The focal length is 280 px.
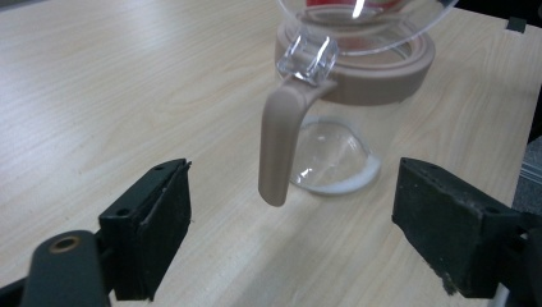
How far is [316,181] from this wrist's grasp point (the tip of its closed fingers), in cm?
8.1

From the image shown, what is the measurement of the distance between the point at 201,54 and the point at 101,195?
18.7 cm

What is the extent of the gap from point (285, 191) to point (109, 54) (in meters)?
0.27

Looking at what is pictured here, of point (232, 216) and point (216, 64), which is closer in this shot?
point (232, 216)

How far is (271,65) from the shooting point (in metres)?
0.29

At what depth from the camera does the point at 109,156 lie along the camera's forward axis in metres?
0.20

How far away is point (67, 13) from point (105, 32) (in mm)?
88

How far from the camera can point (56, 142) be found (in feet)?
0.68

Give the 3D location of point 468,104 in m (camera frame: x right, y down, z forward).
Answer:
(0.186, -0.047, 0.260)

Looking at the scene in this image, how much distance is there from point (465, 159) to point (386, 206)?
87 mm

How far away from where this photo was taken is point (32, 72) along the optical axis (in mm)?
270

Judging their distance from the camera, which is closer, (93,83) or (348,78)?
(348,78)

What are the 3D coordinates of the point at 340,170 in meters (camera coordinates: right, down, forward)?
(0.050, 0.012, 0.199)

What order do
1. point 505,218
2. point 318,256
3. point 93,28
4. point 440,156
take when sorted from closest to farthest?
point 505,218
point 318,256
point 440,156
point 93,28

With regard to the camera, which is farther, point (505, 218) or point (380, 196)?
point (380, 196)

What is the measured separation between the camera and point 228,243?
0.16 metres

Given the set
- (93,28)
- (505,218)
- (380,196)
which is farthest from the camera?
(93,28)

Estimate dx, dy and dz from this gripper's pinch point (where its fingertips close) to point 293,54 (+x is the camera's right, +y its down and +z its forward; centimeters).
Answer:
(0.0, -4.8, 0.0)

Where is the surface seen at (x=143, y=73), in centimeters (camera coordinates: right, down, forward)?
(-12.6, -8.0, 27.4)

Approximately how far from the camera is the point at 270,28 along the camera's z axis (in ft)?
1.15

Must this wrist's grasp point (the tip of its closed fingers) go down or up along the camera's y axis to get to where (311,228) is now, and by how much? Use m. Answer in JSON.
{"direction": "down", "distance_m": 0.038}

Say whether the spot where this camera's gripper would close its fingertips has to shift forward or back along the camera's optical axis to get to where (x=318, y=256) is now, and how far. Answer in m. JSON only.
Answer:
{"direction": "forward", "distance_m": 0.045}

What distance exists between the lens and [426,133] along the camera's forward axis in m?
0.23

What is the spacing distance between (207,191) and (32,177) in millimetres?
120

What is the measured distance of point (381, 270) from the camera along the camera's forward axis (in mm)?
154

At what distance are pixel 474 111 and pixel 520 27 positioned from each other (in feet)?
0.79

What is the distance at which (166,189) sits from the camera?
0.08m
